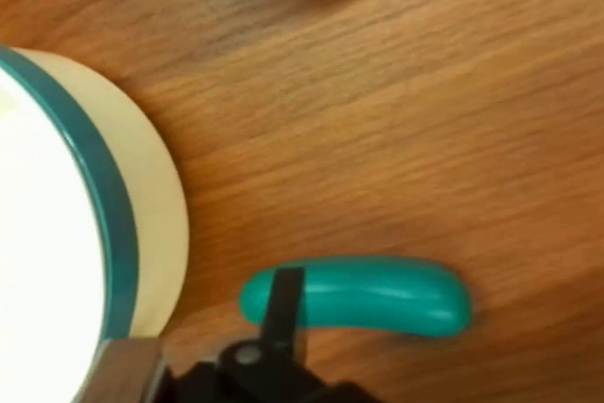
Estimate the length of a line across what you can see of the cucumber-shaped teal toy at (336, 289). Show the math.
True span ≈ 7.3 cm
Edge pixels: (246, 283), (469, 300)
Span in the image = √((469 - 246)² + (300 - 283)²) = 224 px
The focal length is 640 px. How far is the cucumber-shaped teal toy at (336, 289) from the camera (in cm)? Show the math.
Distance from the camera = focal length · true span / span in the image = 640 · 7.3 / 224 = 20.9 cm
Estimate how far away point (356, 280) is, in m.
0.20
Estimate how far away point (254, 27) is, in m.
0.21
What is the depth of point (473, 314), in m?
0.21
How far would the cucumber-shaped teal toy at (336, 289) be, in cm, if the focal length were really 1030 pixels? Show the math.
Distance from the camera = focal length · true span / span in the image = 1030 · 7.3 / 224 = 33.6 cm
